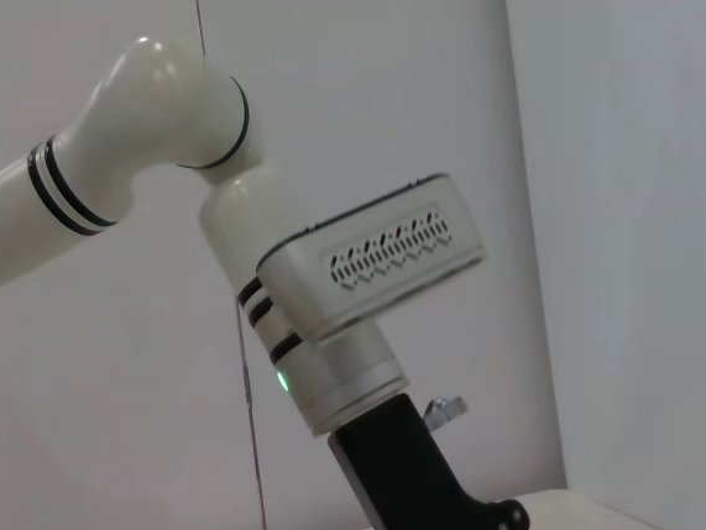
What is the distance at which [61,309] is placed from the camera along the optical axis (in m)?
0.752

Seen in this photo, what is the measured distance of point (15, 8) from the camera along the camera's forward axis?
726 millimetres

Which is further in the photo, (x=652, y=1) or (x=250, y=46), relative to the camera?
(x=250, y=46)

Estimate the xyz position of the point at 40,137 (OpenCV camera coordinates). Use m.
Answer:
(-0.304, -0.124, 0.738)

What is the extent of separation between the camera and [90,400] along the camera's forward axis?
76.3 centimetres

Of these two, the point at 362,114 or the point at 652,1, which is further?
the point at 362,114

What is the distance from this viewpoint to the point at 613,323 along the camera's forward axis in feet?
2.403

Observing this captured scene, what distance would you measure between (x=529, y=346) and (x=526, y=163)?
208 mm

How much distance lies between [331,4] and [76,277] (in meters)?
0.383

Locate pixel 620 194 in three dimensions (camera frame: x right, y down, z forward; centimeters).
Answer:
(24.7, -6.5, 69.6)

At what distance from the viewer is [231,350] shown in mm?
789

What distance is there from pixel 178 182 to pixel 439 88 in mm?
296

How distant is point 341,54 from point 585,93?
250 millimetres

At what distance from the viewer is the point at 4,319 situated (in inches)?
29.23

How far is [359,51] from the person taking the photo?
797mm

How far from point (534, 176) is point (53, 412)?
22.11 inches

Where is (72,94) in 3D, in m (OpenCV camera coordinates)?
(-0.274, -0.166, 0.741)

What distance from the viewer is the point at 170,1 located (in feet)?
2.471

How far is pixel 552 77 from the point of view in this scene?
2.534ft

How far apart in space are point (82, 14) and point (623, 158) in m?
0.531
